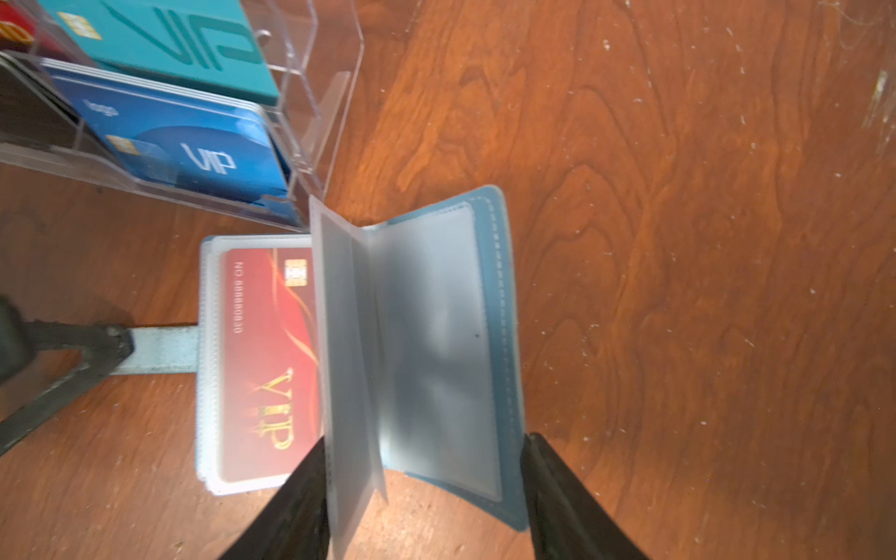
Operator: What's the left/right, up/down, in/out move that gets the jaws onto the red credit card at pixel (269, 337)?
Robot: 2.5 inches left / 0.3 inches up / 1.7 inches forward
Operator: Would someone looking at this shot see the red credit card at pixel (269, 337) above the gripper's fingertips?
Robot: yes
